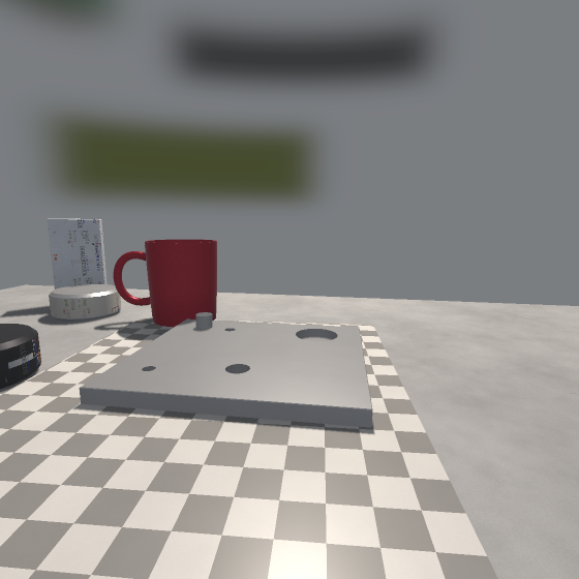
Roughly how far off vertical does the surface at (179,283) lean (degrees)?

2 deg

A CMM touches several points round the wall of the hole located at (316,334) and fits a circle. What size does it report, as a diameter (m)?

0.044 metres

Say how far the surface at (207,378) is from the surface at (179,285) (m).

0.191 metres

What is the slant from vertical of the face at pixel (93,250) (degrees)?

0 deg

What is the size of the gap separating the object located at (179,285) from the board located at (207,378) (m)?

0.010 metres

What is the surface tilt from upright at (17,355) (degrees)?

0 deg

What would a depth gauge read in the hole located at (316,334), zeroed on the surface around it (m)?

0.009 metres

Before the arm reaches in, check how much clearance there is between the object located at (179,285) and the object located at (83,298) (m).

0.027 metres

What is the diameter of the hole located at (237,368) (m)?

0.020 metres

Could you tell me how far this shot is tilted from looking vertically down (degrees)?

79 deg

